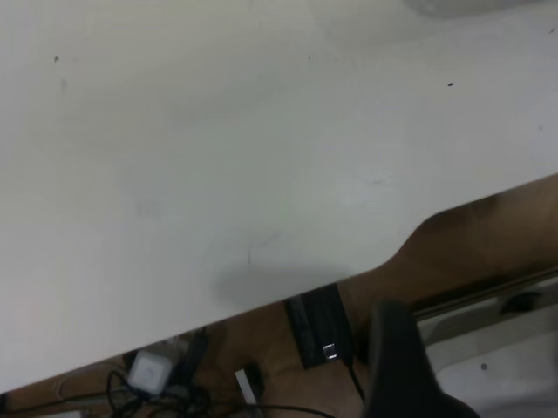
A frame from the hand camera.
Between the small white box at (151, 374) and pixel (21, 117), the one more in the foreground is pixel (21, 117).
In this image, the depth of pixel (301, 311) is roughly 124.8 cm.
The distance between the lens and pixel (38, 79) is 41.2 cm.
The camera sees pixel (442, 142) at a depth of 40.2 cm.
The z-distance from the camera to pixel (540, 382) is 71.0 cm.
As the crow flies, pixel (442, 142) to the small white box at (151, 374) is 102.5 cm.
